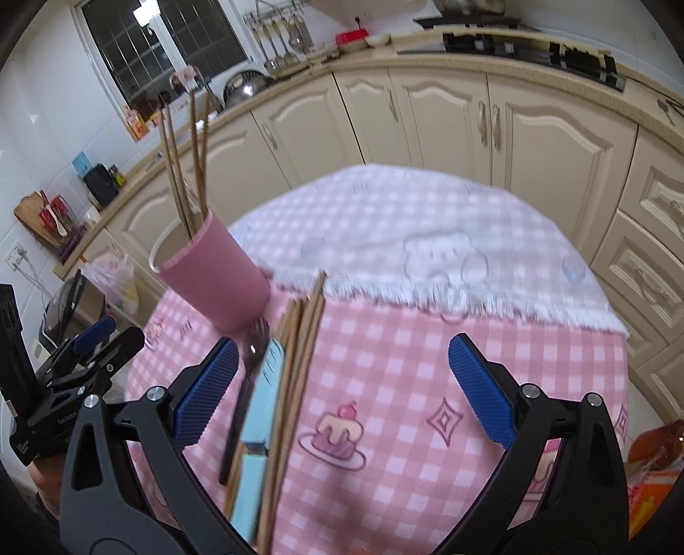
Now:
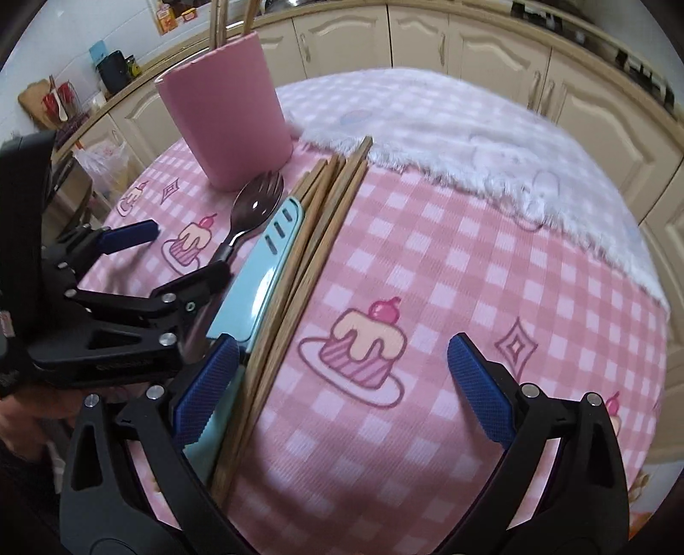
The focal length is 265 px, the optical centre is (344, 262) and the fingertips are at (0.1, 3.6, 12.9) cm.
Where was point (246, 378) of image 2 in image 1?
[269, 463]
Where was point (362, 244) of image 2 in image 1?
[328, 367]
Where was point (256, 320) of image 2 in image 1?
[268, 427]
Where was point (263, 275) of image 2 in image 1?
[267, 399]
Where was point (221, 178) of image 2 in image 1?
[222, 323]
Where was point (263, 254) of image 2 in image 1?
[264, 384]
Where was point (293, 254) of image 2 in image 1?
[283, 381]
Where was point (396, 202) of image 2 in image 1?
[348, 328]
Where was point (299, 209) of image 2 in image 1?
[280, 349]
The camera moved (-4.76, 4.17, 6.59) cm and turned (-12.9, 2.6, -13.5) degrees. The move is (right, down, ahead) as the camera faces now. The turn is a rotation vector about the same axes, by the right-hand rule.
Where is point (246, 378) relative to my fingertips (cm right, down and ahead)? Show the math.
Match in image 1: (269, 463)
Lens distortion: too large to triangulate
Estimated depth ≈ 11.1 cm
Right of the camera ≈ -4.7 cm
Down from the camera ≈ 5.5 cm
Offset = (right, down, depth) - fingertips = (-4.7, 5.5, 11.1) - (0.1, 3.6, 12.9) = (-4.8, 1.9, -1.8) cm
Would the fingertips close on that exact spot? maybe
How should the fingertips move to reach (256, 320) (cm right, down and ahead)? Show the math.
Match in image 1: (268, 427)
Lens distortion: too large to triangulate
Estimated depth ≈ 12.3 cm
Right of the camera ≈ -4.3 cm
Down from the camera ≈ 2.8 cm
Offset = (right, down, depth) - fingertips = (-4.3, 2.8, 12.3) - (0.1, 3.6, 12.9) = (-4.4, -0.8, -0.6) cm
Would the fingertips close on that exact spot? maybe
